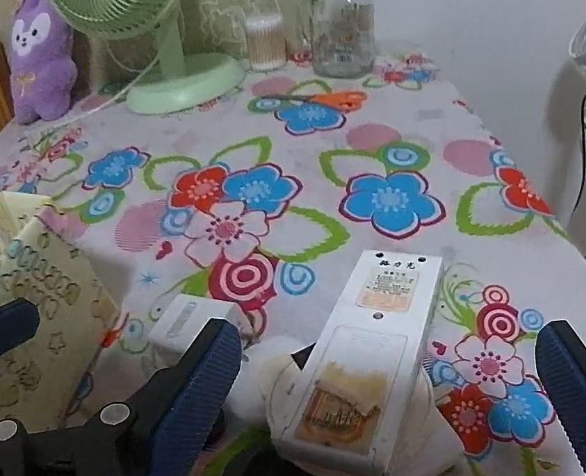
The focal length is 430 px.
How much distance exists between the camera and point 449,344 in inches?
8.92

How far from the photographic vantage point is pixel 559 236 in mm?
272

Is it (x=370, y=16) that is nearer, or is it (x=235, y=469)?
(x=235, y=469)

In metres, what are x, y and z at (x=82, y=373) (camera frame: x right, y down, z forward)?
(-0.139, 0.086, 0.243)

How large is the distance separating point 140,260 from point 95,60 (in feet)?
1.618

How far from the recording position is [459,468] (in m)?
0.174

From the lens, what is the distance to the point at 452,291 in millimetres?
254

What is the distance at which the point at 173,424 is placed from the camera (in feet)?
0.260

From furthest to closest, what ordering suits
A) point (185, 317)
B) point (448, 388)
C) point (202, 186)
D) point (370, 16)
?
point (370, 16) → point (202, 186) → point (185, 317) → point (448, 388)

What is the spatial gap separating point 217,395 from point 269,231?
220mm

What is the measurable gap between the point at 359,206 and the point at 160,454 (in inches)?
10.83

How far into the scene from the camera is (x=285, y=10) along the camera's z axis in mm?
593

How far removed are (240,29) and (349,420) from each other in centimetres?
61.8

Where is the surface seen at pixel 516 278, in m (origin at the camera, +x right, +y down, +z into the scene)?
(0.144, 0.029, 0.251)

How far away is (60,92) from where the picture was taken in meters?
0.559

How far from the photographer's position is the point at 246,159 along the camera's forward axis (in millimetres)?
401

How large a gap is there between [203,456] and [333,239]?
0.173 m

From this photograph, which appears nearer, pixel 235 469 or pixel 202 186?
pixel 235 469

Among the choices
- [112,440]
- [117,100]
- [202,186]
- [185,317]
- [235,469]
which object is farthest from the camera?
[117,100]

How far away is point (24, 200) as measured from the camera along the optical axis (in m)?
0.224

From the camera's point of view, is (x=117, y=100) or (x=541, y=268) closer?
(x=541, y=268)

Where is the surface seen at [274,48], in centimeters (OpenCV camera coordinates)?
(-3.5, -26.4, 56.3)

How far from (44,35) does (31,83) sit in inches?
2.86
